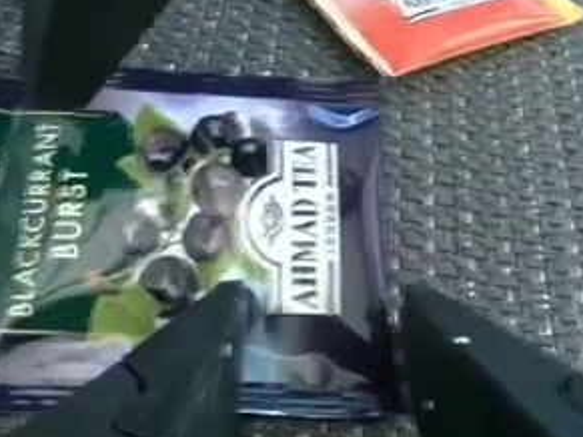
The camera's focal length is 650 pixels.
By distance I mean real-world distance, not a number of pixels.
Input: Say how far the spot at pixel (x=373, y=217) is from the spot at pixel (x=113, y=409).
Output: 2 inches.
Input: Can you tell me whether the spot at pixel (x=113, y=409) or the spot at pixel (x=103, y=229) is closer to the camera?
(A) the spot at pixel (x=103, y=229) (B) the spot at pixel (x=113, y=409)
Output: (B)
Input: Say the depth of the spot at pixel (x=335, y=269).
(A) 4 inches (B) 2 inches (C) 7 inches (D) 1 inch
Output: (A)
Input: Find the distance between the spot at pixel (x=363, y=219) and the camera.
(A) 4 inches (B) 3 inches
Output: (A)
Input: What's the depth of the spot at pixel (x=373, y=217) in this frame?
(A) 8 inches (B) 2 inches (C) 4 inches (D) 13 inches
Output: (C)
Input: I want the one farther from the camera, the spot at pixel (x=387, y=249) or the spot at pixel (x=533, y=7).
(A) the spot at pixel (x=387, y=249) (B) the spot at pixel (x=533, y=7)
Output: (B)
